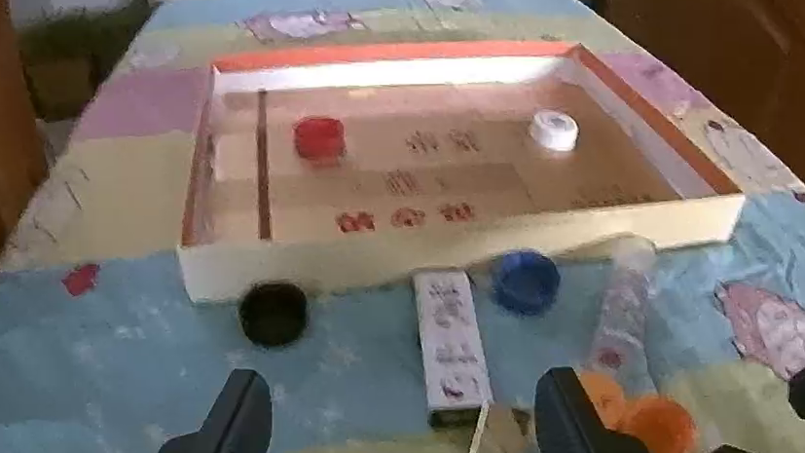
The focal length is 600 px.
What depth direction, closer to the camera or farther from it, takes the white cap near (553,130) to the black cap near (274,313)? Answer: closer
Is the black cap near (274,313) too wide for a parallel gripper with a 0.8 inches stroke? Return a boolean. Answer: true
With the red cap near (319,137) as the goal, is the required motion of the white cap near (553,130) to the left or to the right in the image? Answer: left
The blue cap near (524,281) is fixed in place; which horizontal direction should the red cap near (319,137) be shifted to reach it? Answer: right
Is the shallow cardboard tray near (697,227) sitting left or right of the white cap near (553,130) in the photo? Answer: right
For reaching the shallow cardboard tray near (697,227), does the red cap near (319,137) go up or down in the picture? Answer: down
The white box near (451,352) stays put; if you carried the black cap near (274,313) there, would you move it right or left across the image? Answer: right
